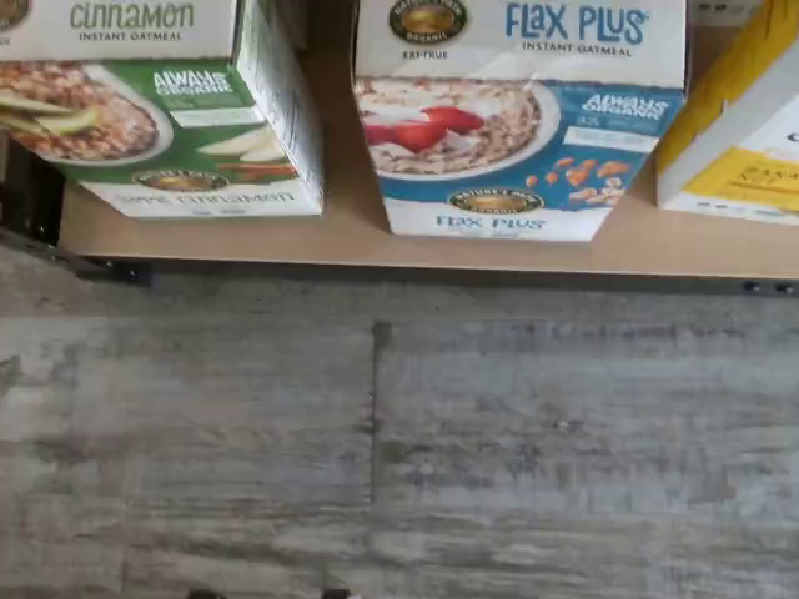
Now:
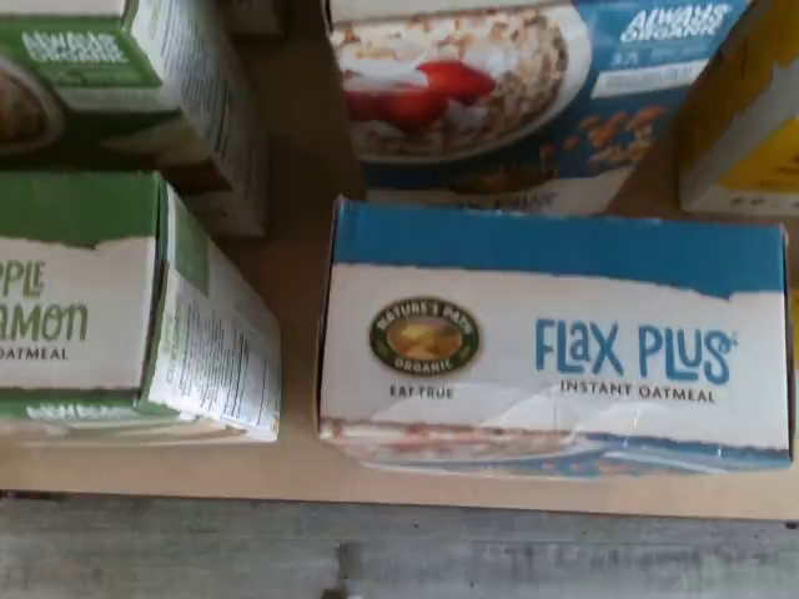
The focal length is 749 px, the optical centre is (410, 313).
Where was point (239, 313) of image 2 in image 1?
[292, 71]
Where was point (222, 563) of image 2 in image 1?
[279, 337]
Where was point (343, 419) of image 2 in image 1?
[371, 75]
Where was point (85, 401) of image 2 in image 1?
[195, 66]
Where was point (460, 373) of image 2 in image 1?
[452, 41]
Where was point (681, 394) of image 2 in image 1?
[607, 51]
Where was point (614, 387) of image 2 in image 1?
[560, 46]
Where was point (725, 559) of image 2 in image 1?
[698, 334]
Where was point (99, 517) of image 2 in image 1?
[178, 301]
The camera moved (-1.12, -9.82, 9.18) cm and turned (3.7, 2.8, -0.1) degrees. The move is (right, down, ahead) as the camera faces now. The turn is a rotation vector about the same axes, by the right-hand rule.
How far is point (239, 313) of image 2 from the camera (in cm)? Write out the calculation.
Match in image 1: (292, 71)
Lens distortion: small
With the camera's turn undone = (292, 71) rotated by (-3.7, -2.8, 0.1) degrees = (257, 121)
Shift in y = 121 - 313 = -192 px
Pixels from centre = 121 - 313 = -192 px
Depth = (focal length × move down - pixels from centre × move ahead) / shift = (749 × (-9.82) - (-192) × 9.18) / (-192) = (-7355.18 - (-1762.56)) / (-192) = -5592.62 / (-192) = 29.1 cm
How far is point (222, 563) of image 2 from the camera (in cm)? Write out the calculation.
Match in image 1: (279, 337)
Lens distortion: small
With the camera's turn undone = (279, 337) rotated by (-3.7, -2.8, 0.1) degrees = (240, 386)
Shift in y = 386 - 563 = -177 px
Pixels from centre = 386 - 313 = 73 px
Depth = (focal length × move down - pixels from centre × move ahead) / shift = (749 × (-9.82) - 73 × 9.18) / (-177) = (-7355.18 - 670.14) / (-177) = -8025.32 / (-177) = 45.3 cm
